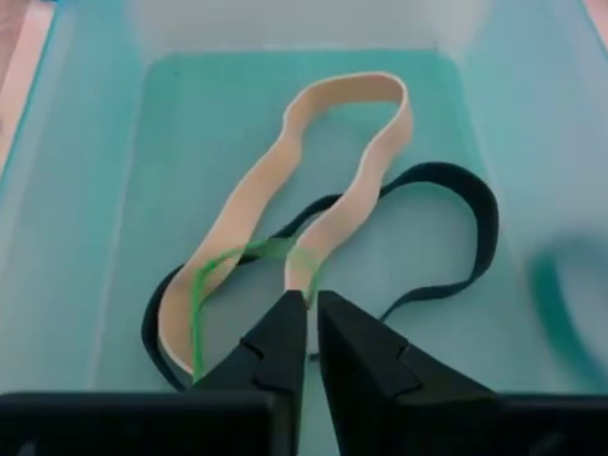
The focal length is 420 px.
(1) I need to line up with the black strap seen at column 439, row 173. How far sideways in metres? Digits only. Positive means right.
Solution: +0.064
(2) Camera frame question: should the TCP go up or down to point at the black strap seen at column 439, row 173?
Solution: up
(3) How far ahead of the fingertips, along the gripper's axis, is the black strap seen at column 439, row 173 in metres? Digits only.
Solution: 0.085
